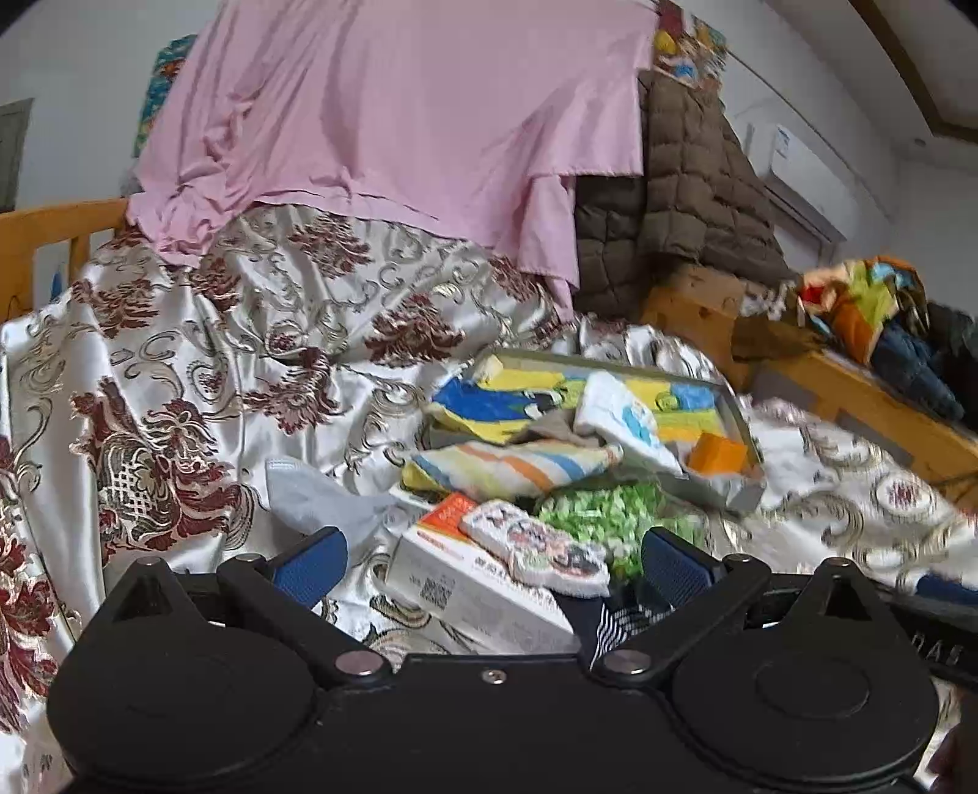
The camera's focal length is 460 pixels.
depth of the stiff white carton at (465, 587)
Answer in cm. 25.8 centimeters
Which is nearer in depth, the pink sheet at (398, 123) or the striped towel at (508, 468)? the striped towel
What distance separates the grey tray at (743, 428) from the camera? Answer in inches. 20.1 inches
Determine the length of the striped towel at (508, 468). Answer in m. 0.168 meters
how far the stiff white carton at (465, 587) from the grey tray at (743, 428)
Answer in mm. 424 millimeters
